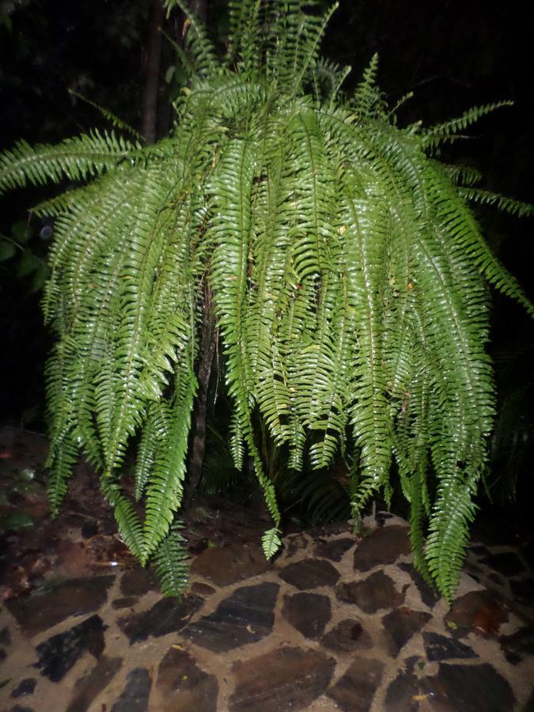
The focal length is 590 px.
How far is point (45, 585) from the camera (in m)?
1.698
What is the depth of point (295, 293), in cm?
103.6
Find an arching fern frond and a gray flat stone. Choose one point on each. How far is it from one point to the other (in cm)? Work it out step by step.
Arching fern frond: at (172, 562), depth ~ 164.8 cm
Gray flat stone: at (59, 603), depth ~ 165.2 cm
Gap in the image plane ~ 34.0 cm
Depth gap = 165.2 - 164.8 = 0.4 cm
Total distance = sqrt(gap in the image plane**2 + depth gap**2) = sqrt(34.0**2 + 0.4**2) = 34.0 cm
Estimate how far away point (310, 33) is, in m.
1.049
